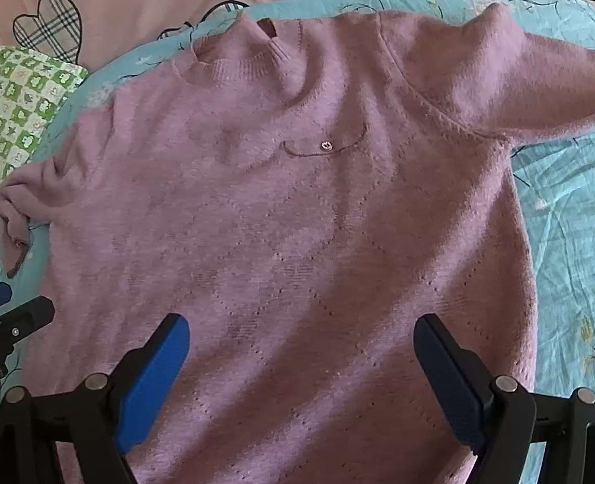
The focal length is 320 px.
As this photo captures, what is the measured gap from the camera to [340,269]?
21.4 centimetres

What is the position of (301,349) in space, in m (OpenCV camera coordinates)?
(0.003, 0.068, 0.195)

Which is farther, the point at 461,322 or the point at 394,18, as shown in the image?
the point at 394,18

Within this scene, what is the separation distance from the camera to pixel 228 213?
254mm

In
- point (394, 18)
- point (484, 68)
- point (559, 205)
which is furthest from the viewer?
point (394, 18)

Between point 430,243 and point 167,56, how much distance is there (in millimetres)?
427

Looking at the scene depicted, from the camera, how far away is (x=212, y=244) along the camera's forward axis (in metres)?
0.246

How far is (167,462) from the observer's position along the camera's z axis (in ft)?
0.544

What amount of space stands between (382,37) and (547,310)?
282mm

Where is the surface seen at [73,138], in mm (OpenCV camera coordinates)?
(-323, -145, 358)

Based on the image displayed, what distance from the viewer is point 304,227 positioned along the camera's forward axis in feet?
0.770

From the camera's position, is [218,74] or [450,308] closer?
[450,308]

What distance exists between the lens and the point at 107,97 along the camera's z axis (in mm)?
390

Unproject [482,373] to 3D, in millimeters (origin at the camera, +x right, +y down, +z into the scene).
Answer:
(50, 36, 70)

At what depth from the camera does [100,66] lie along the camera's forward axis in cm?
44.6

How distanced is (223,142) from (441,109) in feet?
0.637

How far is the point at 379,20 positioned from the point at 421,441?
0.368m

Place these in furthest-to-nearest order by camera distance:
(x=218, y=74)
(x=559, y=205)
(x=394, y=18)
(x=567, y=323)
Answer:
(x=218, y=74) → (x=394, y=18) → (x=559, y=205) → (x=567, y=323)

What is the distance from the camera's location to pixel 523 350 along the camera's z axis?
0.437 ft

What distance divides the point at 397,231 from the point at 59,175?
17.48 inches

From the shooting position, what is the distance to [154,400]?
0.076 metres

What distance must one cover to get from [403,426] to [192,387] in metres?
0.140
